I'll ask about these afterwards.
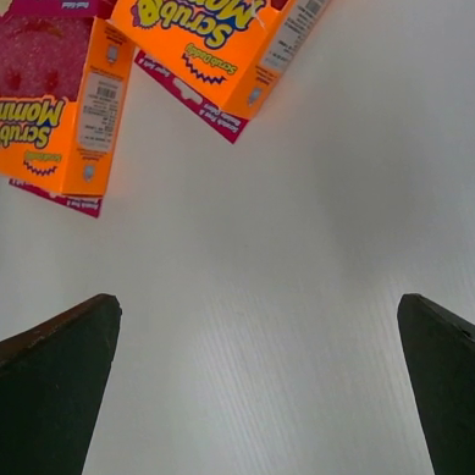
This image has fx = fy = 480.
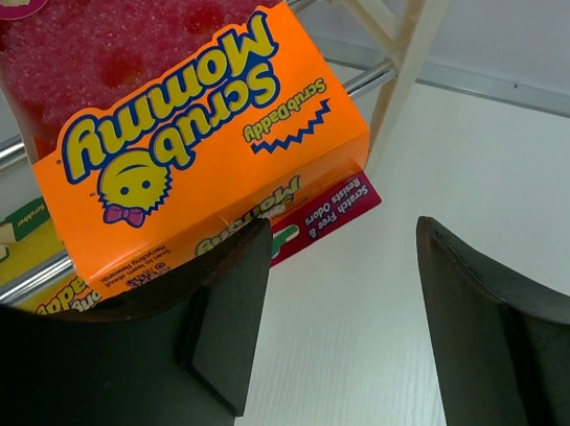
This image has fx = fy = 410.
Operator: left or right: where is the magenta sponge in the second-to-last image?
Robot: left
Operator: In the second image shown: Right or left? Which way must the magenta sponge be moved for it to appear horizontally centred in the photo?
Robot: right
